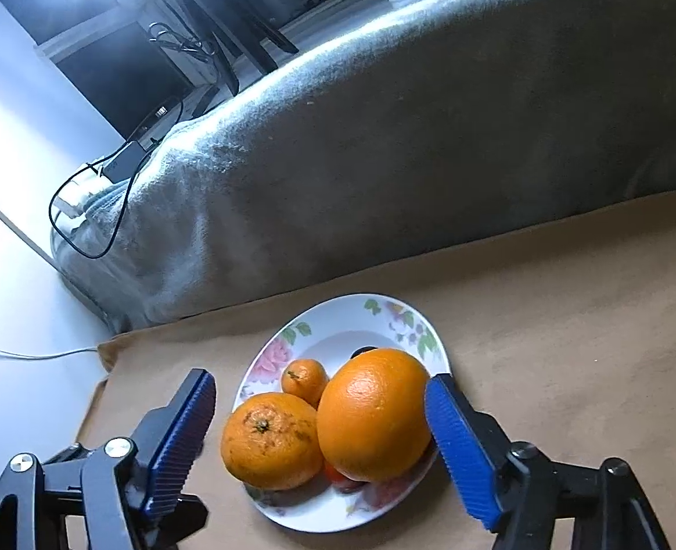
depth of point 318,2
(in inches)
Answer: Around 31.2 in
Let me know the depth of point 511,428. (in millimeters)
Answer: Around 181 mm
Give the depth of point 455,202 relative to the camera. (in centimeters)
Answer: Around 24.4 cm
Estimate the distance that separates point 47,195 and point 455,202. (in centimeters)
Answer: Around 63.4 cm
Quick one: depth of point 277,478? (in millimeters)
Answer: Around 192 mm
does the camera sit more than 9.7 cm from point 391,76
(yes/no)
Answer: Yes
